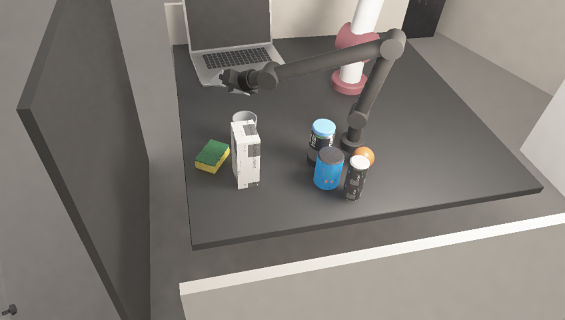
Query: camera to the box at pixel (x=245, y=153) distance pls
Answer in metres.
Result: About 1.04 m.
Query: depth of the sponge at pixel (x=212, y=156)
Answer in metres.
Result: About 1.17 m.
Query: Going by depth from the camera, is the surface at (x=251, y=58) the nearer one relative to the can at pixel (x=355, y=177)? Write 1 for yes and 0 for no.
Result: 0
